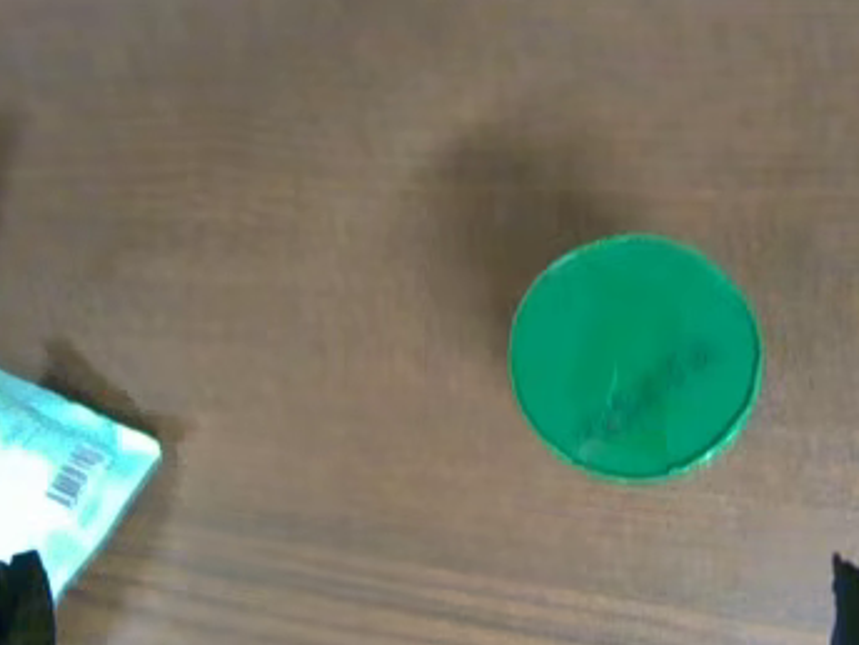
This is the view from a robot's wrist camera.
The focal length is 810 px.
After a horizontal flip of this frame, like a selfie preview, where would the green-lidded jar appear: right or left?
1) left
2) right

1

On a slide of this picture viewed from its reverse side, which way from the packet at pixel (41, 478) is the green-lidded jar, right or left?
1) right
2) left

2

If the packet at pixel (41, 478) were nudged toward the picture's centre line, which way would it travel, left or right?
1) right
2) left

1

